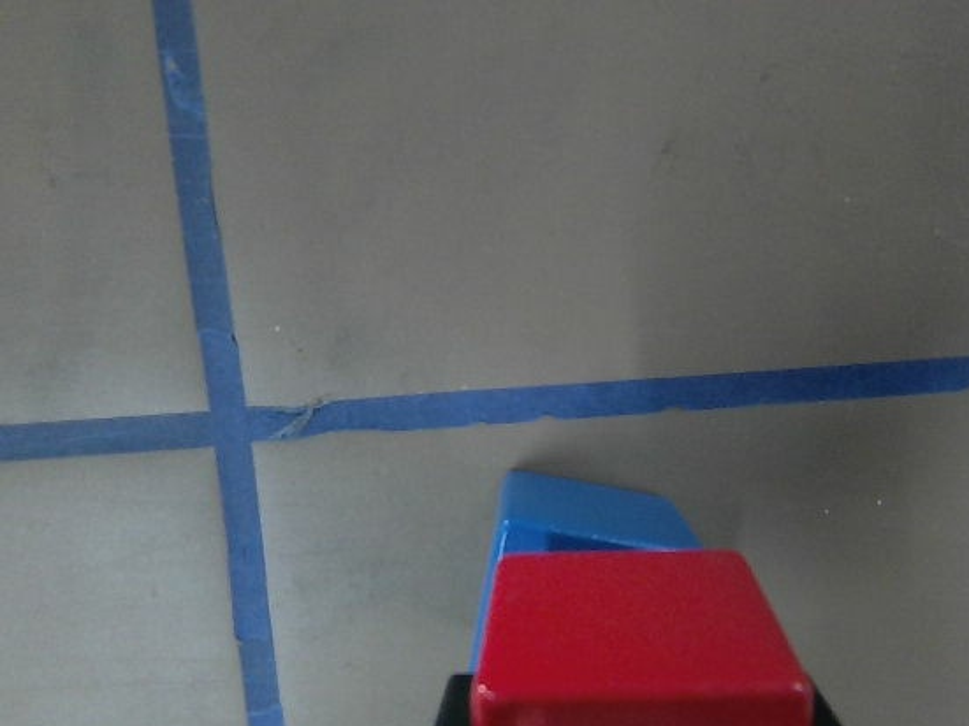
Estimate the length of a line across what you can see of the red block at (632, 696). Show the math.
Real size ≈ 5.1 cm
Edges: (472, 696), (811, 696)
Size in the image = 811 − 472 = 339 px
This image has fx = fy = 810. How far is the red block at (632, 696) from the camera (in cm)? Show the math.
Depth = focal length × real size / size in the image = 810 × 5.1 / 339 = 12.2 cm
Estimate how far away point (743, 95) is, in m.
0.217
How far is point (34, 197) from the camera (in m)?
0.212
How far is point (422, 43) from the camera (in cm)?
21.1
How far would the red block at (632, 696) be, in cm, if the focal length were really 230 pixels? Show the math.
Depth = focal length × real size / size in the image = 230 × 5.1 / 339 = 3.5 cm
